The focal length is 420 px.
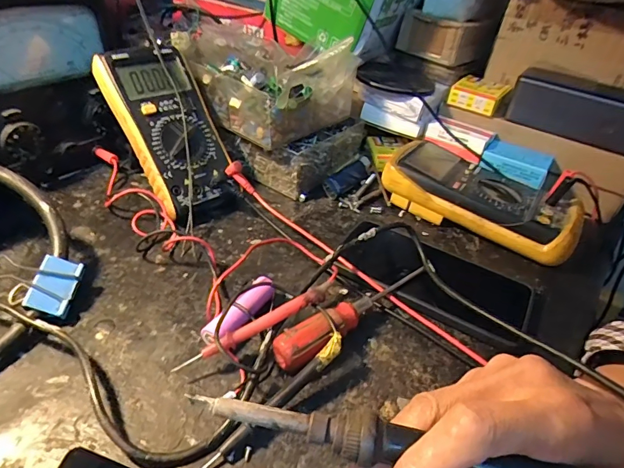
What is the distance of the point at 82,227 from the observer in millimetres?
389

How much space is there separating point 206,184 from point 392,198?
192mm

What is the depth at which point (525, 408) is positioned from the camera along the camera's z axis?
0.569 ft

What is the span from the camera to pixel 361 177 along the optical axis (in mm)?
489

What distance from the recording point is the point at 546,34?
45.8 cm

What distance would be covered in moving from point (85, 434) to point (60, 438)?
1.3 cm

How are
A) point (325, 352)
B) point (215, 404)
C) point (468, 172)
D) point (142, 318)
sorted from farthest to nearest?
1. point (468, 172)
2. point (142, 318)
3. point (325, 352)
4. point (215, 404)

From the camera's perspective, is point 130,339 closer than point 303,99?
Yes

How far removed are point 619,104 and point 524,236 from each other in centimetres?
17.1

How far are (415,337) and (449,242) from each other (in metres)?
0.13

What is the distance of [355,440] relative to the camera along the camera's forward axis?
0.18m

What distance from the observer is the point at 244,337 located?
0.28 m

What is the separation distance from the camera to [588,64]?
0.45 metres

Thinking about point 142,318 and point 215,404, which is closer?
point 215,404

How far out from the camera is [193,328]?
303 mm

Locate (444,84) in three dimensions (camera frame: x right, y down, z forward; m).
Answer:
(0.164, -0.185, 0.521)

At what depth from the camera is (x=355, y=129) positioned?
0.50m

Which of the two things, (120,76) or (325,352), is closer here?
(325,352)

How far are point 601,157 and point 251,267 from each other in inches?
14.75

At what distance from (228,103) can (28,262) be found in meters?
0.23

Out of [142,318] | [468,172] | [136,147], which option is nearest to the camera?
[142,318]

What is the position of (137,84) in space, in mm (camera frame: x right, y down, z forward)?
(-166, -143, 401)

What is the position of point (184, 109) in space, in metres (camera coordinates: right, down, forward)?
(-0.124, -0.121, 0.408)
